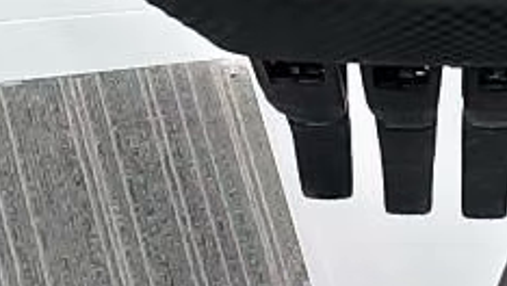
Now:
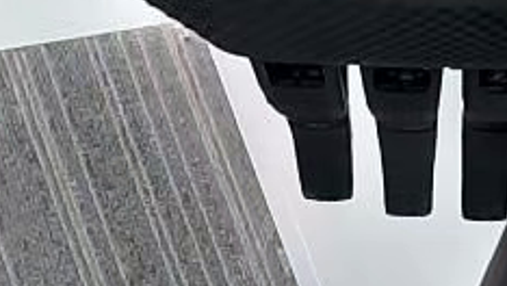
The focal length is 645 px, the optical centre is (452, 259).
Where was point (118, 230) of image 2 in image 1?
[154, 254]
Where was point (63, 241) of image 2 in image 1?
[102, 262]
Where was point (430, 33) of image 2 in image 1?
on the gripper
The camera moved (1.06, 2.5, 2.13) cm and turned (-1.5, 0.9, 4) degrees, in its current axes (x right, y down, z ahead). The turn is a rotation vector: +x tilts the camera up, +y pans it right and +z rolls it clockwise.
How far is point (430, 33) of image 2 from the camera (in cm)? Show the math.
Match in image 1: it moves with the camera, so can't triangulate
Estimated depth ≈ 6.8 cm
